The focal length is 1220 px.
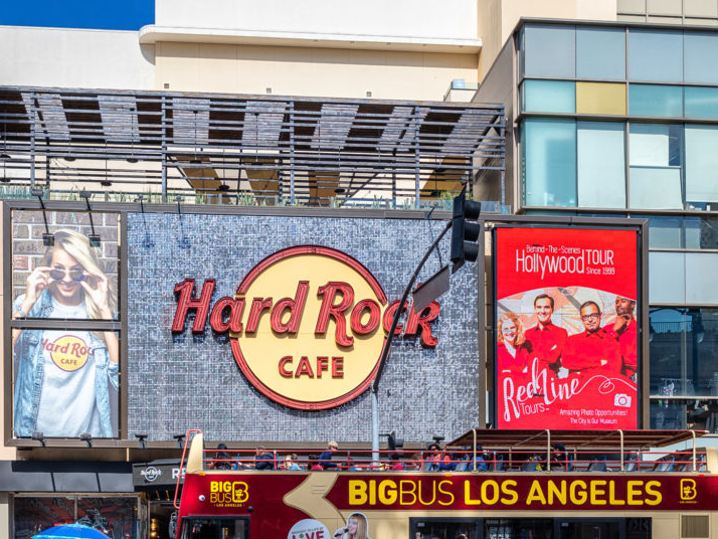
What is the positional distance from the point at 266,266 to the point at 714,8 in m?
23.0

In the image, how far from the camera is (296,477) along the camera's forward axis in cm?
2179

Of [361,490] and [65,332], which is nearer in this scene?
[361,490]

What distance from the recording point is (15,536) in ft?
111

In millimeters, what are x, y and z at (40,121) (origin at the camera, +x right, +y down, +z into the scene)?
(-9318, -4344, 36405)

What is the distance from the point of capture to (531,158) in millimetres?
36183

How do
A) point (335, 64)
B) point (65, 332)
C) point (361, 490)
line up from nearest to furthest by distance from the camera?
point (361, 490)
point (65, 332)
point (335, 64)

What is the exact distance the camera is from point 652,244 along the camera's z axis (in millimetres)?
36259

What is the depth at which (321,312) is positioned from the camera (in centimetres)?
3466

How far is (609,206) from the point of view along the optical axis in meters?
36.1

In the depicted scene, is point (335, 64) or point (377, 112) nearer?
point (377, 112)

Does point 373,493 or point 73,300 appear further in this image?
point 73,300

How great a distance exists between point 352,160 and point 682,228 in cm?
1131

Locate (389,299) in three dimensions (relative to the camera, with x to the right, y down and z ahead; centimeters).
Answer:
(88, 85, 3492)

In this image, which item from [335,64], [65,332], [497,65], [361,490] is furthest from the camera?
[335,64]

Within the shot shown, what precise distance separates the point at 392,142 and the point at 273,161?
14.2 ft

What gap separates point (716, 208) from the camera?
3647 cm

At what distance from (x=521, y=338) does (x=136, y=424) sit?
433 inches

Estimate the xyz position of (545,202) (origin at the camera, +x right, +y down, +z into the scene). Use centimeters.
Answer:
(551, -198, 3602)

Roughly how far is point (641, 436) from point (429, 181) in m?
20.4

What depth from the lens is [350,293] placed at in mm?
34851

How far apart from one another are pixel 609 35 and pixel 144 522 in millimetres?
19836

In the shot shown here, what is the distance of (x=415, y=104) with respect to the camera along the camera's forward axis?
3721 centimetres
